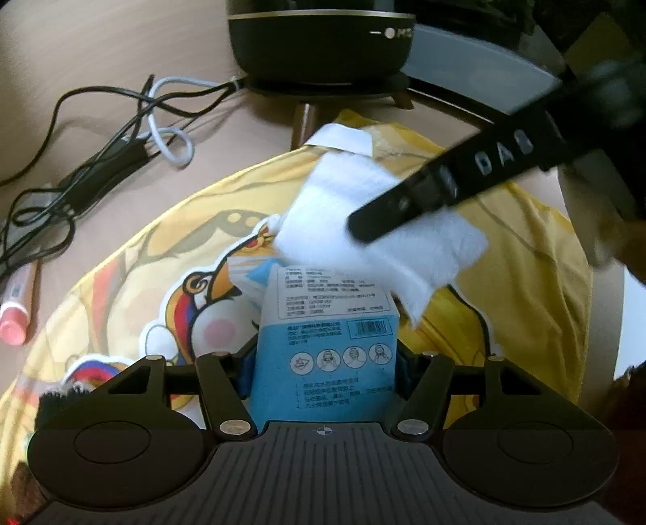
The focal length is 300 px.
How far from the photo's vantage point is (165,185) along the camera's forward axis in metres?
0.273

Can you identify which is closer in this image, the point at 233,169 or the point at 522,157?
the point at 522,157

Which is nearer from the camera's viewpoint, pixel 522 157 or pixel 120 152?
pixel 522 157

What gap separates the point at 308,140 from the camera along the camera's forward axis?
28.0 centimetres

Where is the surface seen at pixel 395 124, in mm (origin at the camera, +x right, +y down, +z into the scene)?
(83, -167, 323)

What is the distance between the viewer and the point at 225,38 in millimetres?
331

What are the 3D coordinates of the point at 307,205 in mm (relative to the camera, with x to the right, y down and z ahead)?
(-9, -32, 155)

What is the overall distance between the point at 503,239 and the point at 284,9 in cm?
27.3

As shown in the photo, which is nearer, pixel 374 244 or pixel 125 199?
pixel 374 244

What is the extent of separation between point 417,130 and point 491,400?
1.156 ft

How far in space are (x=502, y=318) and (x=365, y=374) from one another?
12.0cm

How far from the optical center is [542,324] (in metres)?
0.171

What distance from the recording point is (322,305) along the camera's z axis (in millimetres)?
125

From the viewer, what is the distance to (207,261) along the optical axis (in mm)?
208

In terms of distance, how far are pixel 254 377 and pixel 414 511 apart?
0.088 metres

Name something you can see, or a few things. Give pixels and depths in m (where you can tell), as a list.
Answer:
- black round appliance [323,40]: 0.213 m
- yellow cartoon-printed container [161,266]: 0.203 m
- pink tube [16,311]

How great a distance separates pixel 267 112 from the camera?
0.369m

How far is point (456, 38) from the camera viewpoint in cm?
30.7
